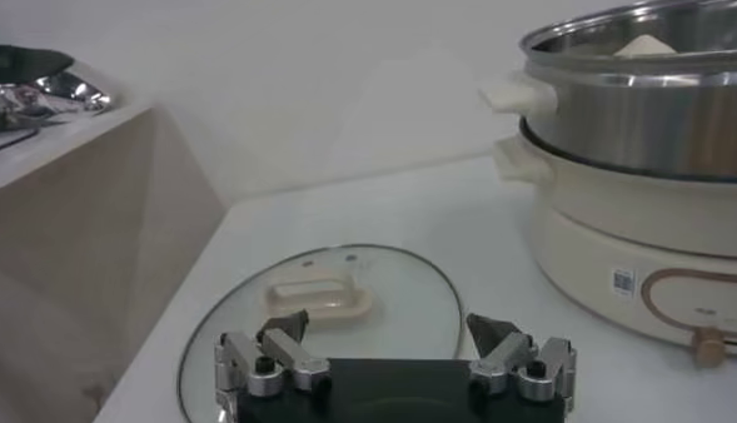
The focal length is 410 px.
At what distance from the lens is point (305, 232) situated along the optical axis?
0.597 m

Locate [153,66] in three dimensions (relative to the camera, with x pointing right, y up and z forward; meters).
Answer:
(-0.340, 0.228, 0.655)

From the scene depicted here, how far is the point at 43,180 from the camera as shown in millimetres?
750

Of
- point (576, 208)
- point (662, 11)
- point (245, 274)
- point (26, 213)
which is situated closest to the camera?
point (576, 208)

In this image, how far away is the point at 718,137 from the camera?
22.8cm

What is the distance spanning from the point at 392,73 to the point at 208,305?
1.410 feet

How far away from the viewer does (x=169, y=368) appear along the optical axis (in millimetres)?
410

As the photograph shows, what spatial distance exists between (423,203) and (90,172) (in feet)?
1.967

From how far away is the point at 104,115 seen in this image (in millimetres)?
593

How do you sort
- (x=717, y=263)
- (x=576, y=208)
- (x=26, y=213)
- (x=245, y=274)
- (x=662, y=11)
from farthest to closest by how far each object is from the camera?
(x=26, y=213) > (x=245, y=274) > (x=662, y=11) > (x=576, y=208) > (x=717, y=263)

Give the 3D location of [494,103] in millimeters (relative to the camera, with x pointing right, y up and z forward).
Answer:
(98, 83, 317)

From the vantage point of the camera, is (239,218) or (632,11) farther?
(239,218)

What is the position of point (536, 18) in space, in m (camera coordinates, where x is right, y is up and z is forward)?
(0.246, 0.283, 0.602)

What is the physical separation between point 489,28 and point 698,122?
0.441 m

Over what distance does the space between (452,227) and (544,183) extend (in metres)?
0.196

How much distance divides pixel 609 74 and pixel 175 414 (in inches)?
16.87

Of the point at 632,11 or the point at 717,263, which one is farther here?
the point at 632,11

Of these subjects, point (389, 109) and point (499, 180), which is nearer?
point (499, 180)

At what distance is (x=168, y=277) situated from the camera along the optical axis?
84.6 centimetres

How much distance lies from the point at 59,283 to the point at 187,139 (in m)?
0.461

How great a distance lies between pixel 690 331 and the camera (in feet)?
0.957

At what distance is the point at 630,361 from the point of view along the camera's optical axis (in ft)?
1.031

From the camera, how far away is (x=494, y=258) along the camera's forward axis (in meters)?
0.458
